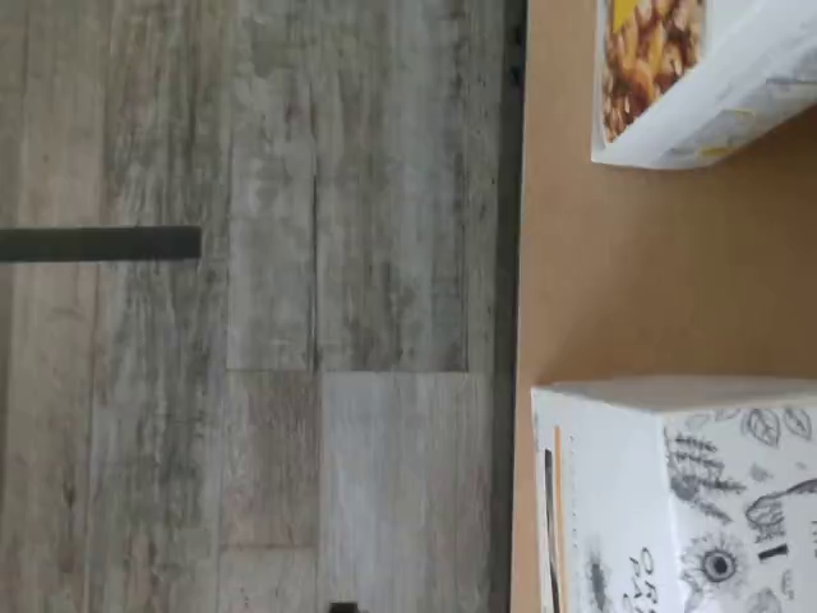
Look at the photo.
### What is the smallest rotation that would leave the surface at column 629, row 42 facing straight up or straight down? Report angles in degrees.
87

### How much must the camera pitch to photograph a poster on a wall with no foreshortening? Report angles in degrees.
85

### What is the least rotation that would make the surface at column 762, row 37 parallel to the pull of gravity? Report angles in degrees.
1

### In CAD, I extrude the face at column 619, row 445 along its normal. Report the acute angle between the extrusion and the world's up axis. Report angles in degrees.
88

